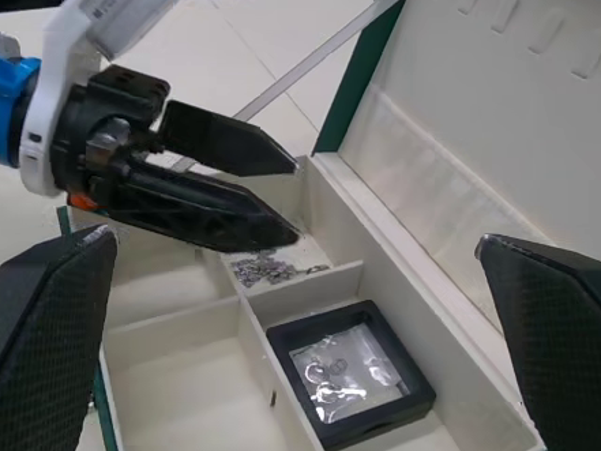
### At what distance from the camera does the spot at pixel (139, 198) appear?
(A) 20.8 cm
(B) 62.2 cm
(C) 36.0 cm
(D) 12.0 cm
(A)

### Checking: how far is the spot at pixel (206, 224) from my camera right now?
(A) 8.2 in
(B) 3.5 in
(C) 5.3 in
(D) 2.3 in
(A)

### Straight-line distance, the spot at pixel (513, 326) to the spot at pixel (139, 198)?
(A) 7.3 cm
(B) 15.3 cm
(B)

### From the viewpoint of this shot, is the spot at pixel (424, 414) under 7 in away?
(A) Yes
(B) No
(B)

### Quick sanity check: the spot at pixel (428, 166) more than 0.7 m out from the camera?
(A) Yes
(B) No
(B)

